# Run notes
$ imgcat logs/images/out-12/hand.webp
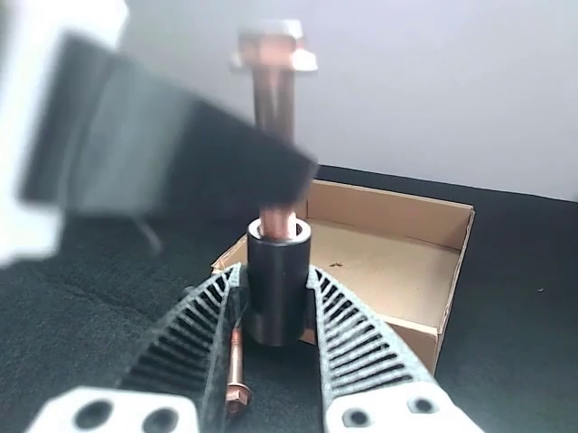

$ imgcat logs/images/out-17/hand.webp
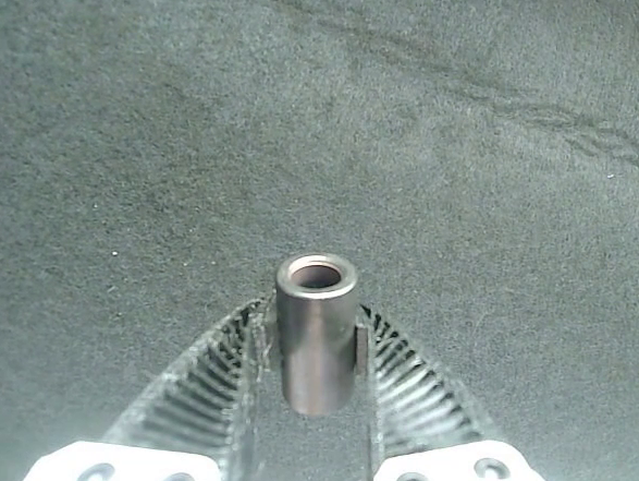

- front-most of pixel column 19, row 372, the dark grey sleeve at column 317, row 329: the dark grey sleeve at column 317, row 329
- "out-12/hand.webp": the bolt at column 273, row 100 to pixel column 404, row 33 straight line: 378 mm
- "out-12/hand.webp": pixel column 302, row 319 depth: 129 mm
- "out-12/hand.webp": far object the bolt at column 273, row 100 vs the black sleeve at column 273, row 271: the black sleeve
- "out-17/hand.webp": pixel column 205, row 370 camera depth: 99 mm
